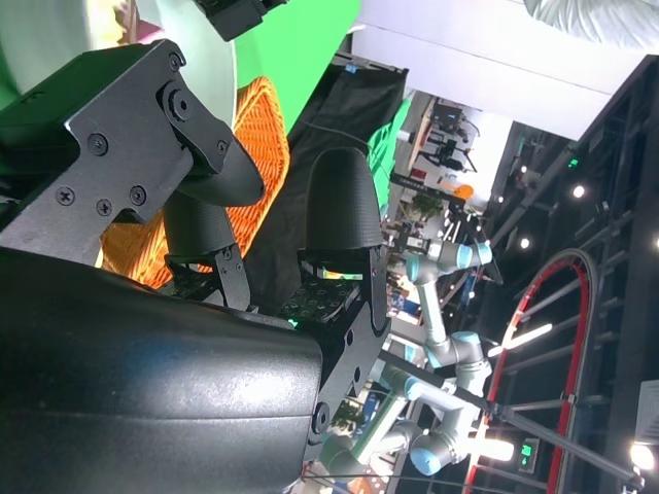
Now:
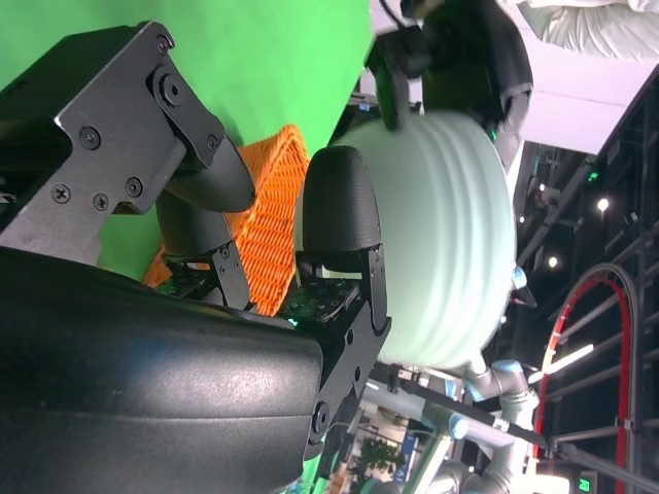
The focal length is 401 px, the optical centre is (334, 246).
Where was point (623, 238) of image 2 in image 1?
[593, 225]
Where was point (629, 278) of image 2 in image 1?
[593, 264]
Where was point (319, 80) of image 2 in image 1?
[301, 35]
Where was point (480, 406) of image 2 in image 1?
[438, 372]
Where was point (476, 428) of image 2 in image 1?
[430, 392]
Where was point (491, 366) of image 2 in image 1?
[451, 336]
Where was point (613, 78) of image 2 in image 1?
[602, 65]
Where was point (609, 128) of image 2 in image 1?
[592, 115]
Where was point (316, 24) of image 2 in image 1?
out of view
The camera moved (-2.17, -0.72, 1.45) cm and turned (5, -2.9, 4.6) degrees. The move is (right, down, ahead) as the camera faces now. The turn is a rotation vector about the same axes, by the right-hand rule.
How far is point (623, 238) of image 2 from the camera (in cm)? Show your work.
In image 1: (593, 225)
Lens distortion: small
Corrected for the turn = (593, 225) rotated by (-5, 2.9, -4.6) degrees = (621, 238)
Parallax in x = 621 - 623 = -2 px, too small to triangulate
Estimated depth ≈ 471.4 cm
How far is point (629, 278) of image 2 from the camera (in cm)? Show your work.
In image 1: (593, 264)
Lens distortion: small
Corrected for the turn = (593, 264) rotated by (-5, 2.9, -4.6) degrees = (626, 278)
Parallax in x = 626 - 629 = -3 px, too small to triangulate
Estimated depth ≈ 425.9 cm
